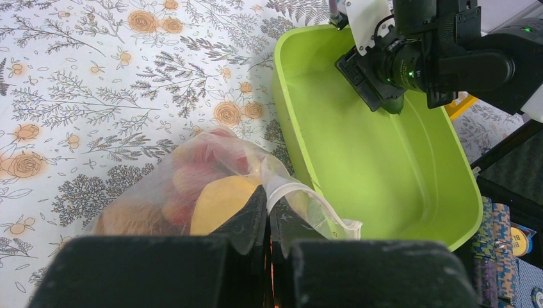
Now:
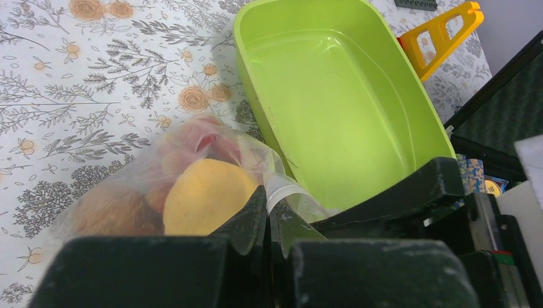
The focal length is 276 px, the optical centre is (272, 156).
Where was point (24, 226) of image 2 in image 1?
[59, 215]
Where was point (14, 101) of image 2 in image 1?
[68, 99]
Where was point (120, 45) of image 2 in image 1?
[166, 57]
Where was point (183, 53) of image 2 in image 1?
[223, 70]
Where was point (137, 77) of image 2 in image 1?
[179, 88]
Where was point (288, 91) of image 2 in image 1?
[317, 115]
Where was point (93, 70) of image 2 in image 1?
[140, 77]
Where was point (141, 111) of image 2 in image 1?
[177, 120]
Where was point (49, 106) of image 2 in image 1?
[97, 106]
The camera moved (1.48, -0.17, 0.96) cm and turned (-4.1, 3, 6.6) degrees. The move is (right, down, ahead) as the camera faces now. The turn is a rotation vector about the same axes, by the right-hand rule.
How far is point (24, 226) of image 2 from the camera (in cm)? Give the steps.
Same point in image 1: (59, 215)
Lens distortion: small
Without the rotation = (59, 215) rotated by (4.1, -3, -6.6) degrees = (46, 222)
Disparity in x = 46 − 24 = 22 px
Pixels from centre = 46 − 272 = -226 px
Depth = (focal length × move right − pixels from centre × move ahead) / disparity = (276 × 1.48 − (-226) × 0.96) / 22 = (408.48 − (-216.96)) / 22 = 625.44 / 22 = 28.4 cm
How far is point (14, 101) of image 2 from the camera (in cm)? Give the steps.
Same point in image 1: (68, 99)
Lens distortion: small
Without the rotation = (68, 99) rotated by (4.1, -3, -6.6) degrees = (35, 101)
Disparity in x = 35 − 14 = 21 px
Pixels from centre = 35 − 272 = -237 px
Depth = (focal length × move right − pixels from centre × move ahead) / disparity = (276 × 1.48 − (-237) × 0.96) / 21 = (408.48 − (-227.52)) / 21 = 636 / 21 = 30.3 cm
